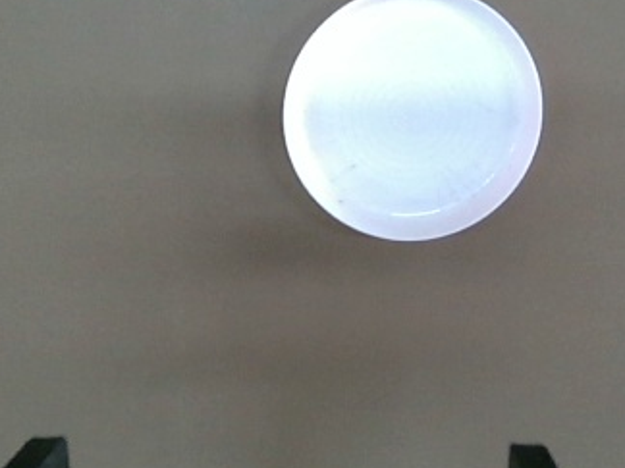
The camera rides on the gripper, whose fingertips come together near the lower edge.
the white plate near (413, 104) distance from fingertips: 40.5 centimeters
